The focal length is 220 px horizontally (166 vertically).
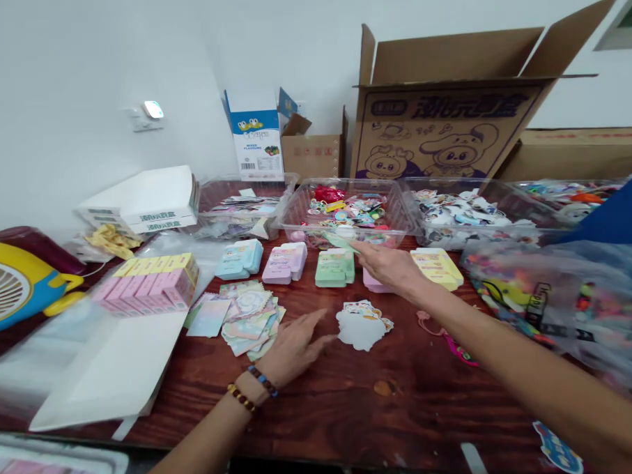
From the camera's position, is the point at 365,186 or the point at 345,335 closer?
the point at 345,335

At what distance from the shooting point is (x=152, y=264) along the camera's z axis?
463 millimetres

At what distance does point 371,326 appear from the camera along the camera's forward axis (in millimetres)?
405

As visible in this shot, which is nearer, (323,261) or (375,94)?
(323,261)

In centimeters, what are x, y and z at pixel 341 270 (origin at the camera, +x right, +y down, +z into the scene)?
(5.7, 10.1, 49.9)

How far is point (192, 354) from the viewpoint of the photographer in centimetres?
37.9

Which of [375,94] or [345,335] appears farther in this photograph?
[375,94]

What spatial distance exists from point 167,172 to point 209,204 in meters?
0.18

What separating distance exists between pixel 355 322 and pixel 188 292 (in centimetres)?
35.0

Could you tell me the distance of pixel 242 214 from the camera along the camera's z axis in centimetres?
75.5

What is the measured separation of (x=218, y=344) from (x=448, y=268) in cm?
52.7

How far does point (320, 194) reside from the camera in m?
0.87

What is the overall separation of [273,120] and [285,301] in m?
0.96

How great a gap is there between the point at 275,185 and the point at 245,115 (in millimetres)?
423

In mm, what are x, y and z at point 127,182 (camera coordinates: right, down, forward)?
(-620, -237, 697)

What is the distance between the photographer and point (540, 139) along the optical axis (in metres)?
0.82

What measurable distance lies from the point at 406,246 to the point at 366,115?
2.045ft

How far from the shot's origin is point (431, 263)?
523mm

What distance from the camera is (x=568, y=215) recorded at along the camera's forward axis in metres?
0.63

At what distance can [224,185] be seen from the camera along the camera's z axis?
896mm

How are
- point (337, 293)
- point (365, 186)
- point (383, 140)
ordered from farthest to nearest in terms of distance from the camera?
point (365, 186), point (383, 140), point (337, 293)

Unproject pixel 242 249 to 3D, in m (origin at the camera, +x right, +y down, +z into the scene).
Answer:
(-0.193, 0.042, 0.565)

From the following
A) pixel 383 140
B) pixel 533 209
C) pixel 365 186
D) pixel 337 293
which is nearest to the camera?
pixel 337 293
